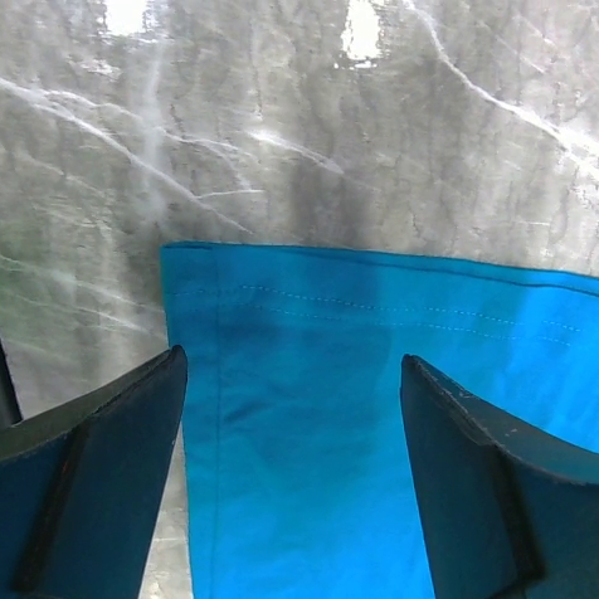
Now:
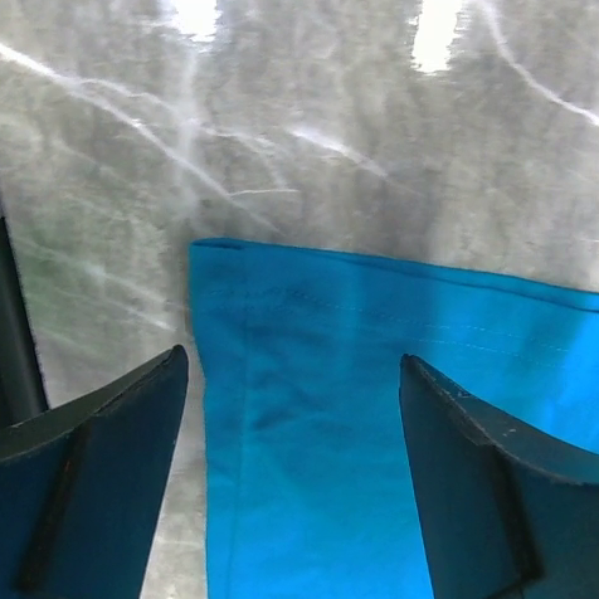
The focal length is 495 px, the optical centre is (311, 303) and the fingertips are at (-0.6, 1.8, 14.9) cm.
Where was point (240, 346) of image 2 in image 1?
[214, 343]
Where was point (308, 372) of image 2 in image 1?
[280, 363]
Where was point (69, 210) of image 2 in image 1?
[36, 221]
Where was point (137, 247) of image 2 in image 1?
[107, 253]
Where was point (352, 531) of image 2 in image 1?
[330, 514]
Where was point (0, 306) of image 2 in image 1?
out of view
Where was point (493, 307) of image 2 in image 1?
[447, 289]
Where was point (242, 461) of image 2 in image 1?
[220, 453]
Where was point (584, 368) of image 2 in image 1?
[527, 337]
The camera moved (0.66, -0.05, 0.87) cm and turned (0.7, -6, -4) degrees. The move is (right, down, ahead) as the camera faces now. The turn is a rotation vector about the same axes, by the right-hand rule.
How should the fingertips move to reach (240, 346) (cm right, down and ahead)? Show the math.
Same point in image 1: (214, 343)
Lens distortion: small
With the camera's turn undone = (214, 343) rotated by (-0.7, 6, 4) degrees = (264, 343)
Disparity in x = 264 - 240 = 24 px
Pixels from centre = 264 - 311 = -47 px
Depth = (focal length * move right - pixels from centre * move ahead) / disparity = (495 * 0.66 - (-47) * 0.87) / 24 = (326.7 - (-40.89)) / 24 = 367.59 / 24 = 15.3 cm
Right of the camera = (x - centre x) * depth / focal length = (240 - 311) * 15.3 / 495 = -2.2 cm
Down from the camera = (y - centre y) * depth / focal length = (346 - 303) * 15.3 / 495 = 1.3 cm
Offset = (right, down, depth) - fingertips = (-2.2, 1.3, 15.3) - (-0.6, 1.8, 14.9) = (-1.6, -0.5, 0.4) cm
Between the fingers? maybe
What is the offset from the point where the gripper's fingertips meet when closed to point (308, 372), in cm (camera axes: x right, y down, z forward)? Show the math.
Same point in image 1: (280, 363)
Lens distortion: small
With the camera's turn undone = (280, 363) rotated by (-0.7, 6, 4) degrees = (328, 369)
Disparity in x = 328 - 308 = 20 px
Pixels from centre = 328 - 311 = 17 px
Depth = (focal length * move right - pixels from centre * move ahead) / disparity = (495 * 0.66 - 17 * 0.87) / 20 = (326.7 - 14.79) / 20 = 311.91 / 20 = 15.6 cm
Right of the camera = (x - centre x) * depth / focal length = (308 - 311) * 15.6 / 495 = -0.1 cm
Down from the camera = (y - centre y) * depth / focal length = (372 - 303) * 15.6 / 495 = 2.2 cm
Offset = (right, down, depth) - fingertips = (-0.1, 2.2, 15.6) - (-0.6, 1.8, 14.9) = (0.5, 0.4, 0.7) cm
Between the fingers? yes
